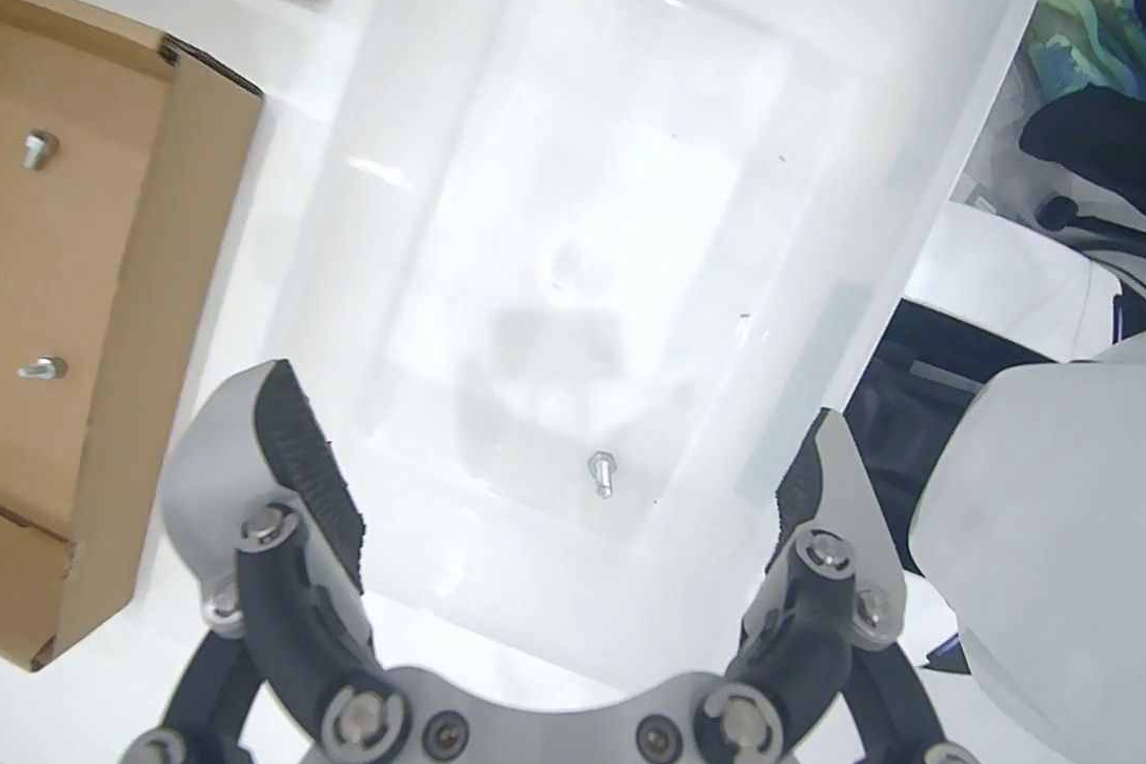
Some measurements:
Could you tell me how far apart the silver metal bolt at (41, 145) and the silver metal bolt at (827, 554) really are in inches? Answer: 15.8
